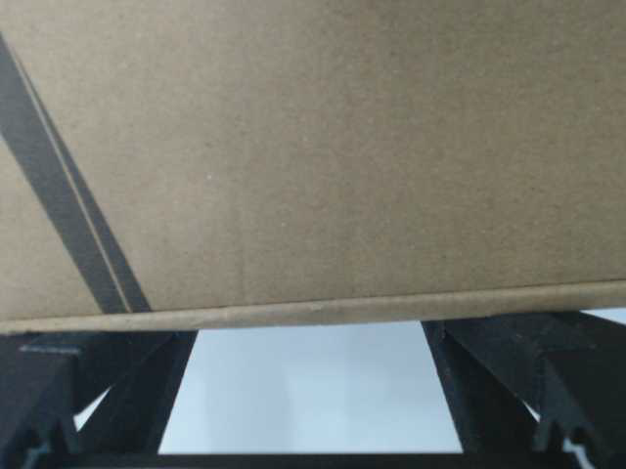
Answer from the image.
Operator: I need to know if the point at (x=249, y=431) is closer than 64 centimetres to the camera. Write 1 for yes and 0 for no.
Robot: 1
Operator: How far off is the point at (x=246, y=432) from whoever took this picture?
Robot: Approximately 27.5 centimetres
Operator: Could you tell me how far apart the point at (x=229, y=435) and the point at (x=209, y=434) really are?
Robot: Approximately 0.9 centimetres
